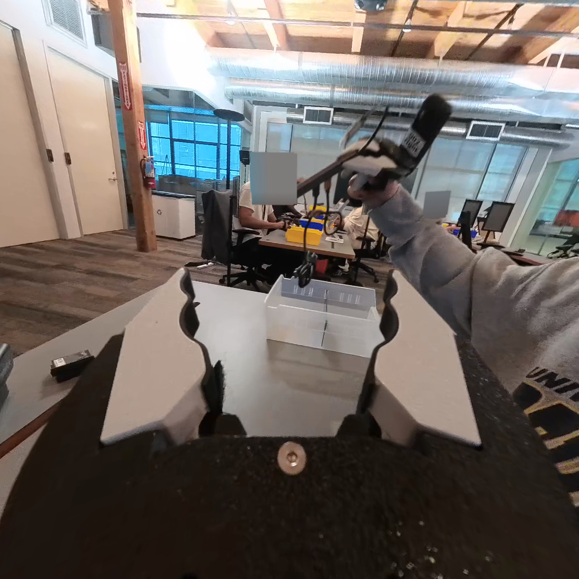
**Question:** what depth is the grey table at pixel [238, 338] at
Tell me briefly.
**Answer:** 0.57 meters or so.

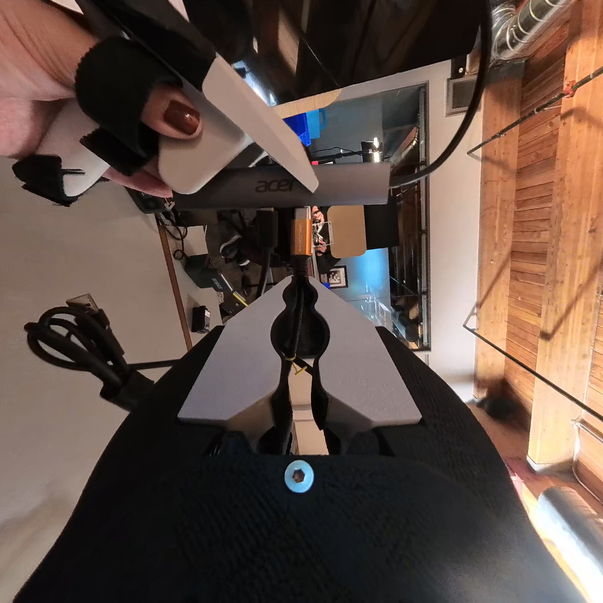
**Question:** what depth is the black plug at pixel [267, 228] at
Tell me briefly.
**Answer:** 0.15 meters or so.

